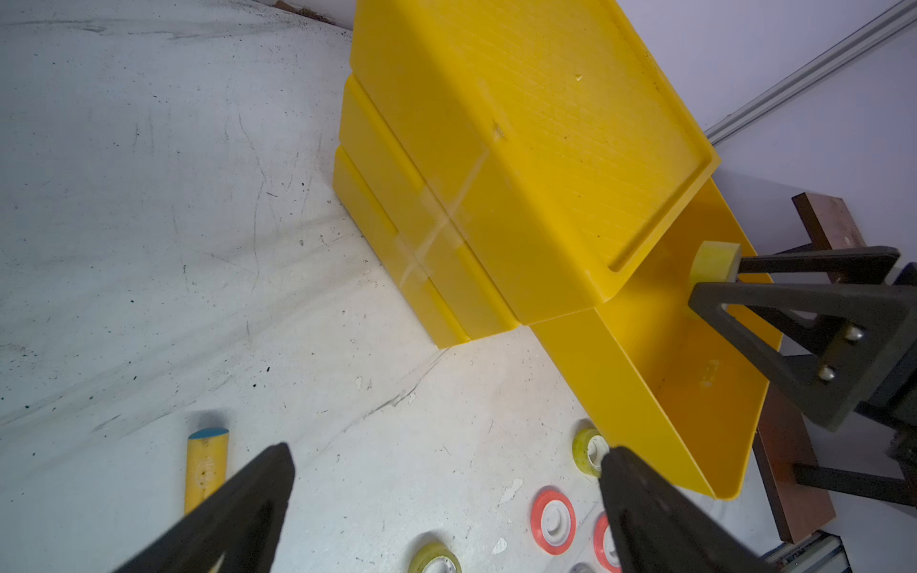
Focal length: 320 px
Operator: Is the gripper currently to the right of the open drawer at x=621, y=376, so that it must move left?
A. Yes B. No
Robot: B
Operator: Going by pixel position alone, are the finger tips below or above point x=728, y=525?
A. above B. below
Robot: A
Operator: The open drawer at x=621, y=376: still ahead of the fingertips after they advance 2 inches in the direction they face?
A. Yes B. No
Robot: A
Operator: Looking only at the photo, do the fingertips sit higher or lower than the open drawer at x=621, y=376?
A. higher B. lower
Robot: B
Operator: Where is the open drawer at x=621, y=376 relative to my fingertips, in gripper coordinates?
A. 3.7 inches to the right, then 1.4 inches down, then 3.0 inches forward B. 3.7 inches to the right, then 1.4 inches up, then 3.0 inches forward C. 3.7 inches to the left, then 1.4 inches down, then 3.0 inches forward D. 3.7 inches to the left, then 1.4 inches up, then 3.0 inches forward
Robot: A
